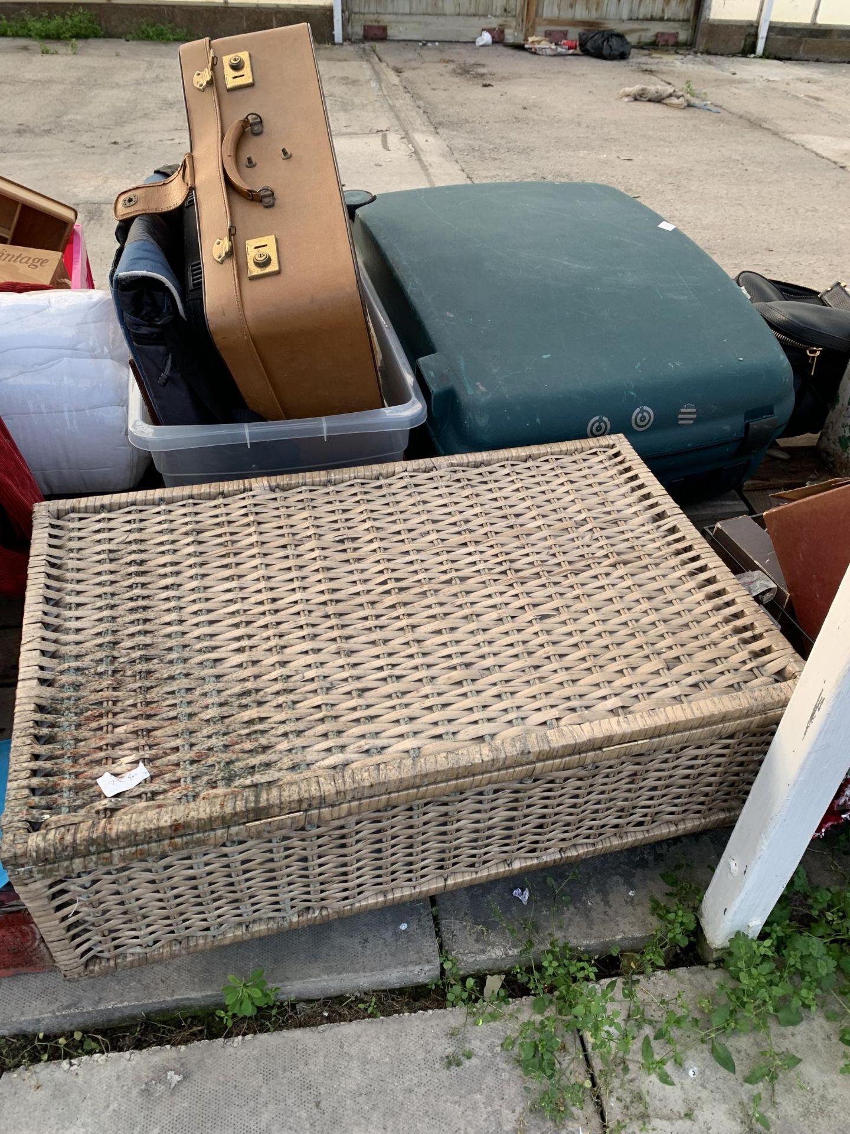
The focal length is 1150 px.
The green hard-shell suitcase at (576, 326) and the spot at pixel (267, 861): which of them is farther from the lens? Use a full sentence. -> Comparing the green hard-shell suitcase at (576, 326) with the spot at pixel (267, 861), the object at greater depth is the green hard-shell suitcase at (576, 326).
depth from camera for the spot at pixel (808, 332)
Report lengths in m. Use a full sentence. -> As far as I can tell, the spot at pixel (808, 332) is 1.84 m from the camera.
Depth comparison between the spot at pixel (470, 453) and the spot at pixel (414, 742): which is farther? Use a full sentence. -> For the spot at pixel (470, 453) versus the spot at pixel (414, 742), the deeper object is the spot at pixel (470, 453).
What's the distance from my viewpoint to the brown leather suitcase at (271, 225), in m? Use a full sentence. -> The brown leather suitcase at (271, 225) lies at roughly 1.41 m from the camera.
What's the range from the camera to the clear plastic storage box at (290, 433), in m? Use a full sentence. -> The clear plastic storage box at (290, 433) is at a depth of 1.47 m.
